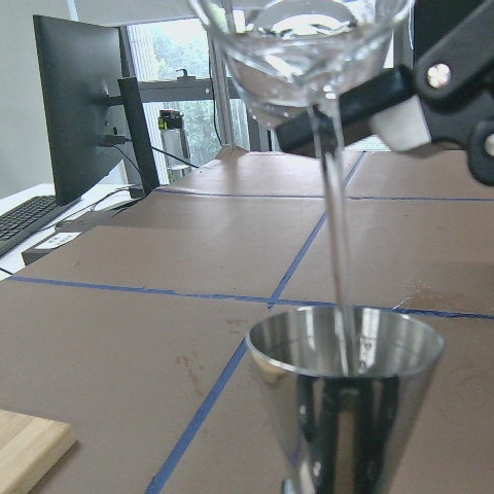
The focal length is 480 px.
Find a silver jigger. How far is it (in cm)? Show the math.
Location: (342, 426)
Edge pixels: (263, 400), (421, 400)
Span in pixels = 421 - 263 = 158 px
Actual span ≈ 5.1 cm
Distance from the camera = focal length × actual span / span in pixels = 480 × 5.1 / 158 = 15.5 cm
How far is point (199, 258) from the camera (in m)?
0.702
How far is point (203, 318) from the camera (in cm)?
54.6
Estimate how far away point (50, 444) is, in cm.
36.0
